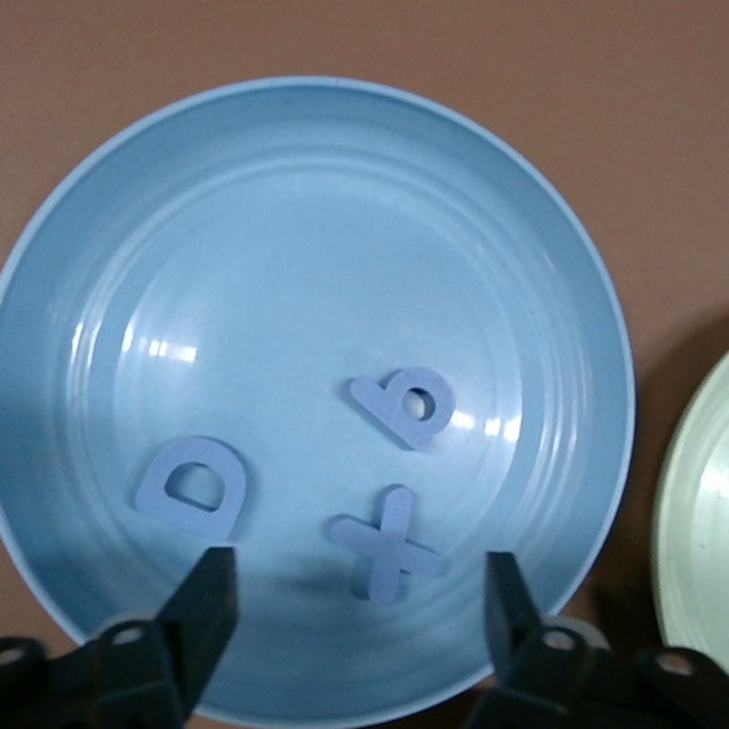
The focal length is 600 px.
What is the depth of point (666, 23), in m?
0.249
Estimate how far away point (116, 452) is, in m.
0.186
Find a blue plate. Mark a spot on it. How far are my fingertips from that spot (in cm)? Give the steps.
Where the fingertips would meet: at (360, 593), depth ≈ 16.4 cm
Blue plate: at (70, 285), depth ≈ 18.2 cm
Forward = object depth - fingertip depth = 18.2 - 16.4 = 1.8 cm
Right of the fingertips ≈ -9.0 cm
Down from the fingertips ≈ -8.7 cm
Straight-line distance = √(forward² + right² + down²) = √(1.8² + (-9.0)² + (-8.7)²) = 12.6 cm
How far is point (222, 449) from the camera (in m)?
0.188
